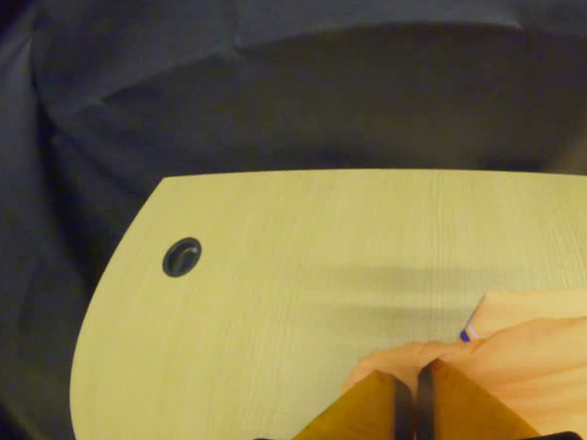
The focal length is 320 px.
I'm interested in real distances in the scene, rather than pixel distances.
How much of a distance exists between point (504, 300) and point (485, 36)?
27.4 centimetres

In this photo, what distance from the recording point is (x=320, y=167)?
41.5 cm

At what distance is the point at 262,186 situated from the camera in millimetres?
420

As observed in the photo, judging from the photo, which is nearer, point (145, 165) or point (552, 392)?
point (552, 392)

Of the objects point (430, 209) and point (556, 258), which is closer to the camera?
point (556, 258)

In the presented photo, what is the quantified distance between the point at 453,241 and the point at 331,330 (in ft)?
0.488

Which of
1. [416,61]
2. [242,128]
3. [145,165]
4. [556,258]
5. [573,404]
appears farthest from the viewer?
[145,165]

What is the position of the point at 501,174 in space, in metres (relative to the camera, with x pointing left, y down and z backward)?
(-0.238, -0.064, -0.305)

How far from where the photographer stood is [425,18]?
21.6 cm

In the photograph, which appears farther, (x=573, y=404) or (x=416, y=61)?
(x=416, y=61)

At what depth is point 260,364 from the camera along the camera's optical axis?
0.251m

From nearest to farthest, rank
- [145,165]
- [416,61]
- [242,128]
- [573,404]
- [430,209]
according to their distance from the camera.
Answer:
[573,404] < [416,61] < [430,209] < [242,128] < [145,165]

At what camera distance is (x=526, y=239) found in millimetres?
239

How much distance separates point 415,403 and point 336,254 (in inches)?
8.53

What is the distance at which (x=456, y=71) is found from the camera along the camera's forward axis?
245 mm

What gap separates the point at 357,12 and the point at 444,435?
1.127ft

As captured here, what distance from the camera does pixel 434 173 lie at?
341mm

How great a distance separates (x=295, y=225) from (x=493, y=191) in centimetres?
22.6

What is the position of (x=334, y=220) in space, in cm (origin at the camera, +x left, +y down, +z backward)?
(-4.4, 0.1, -33.7)

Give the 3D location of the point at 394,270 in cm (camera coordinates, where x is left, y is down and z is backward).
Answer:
(-8.9, 5.3, -27.0)

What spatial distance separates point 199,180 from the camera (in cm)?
48.6

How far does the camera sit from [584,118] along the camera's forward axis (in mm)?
211

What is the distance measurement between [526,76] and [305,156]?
0.934 feet
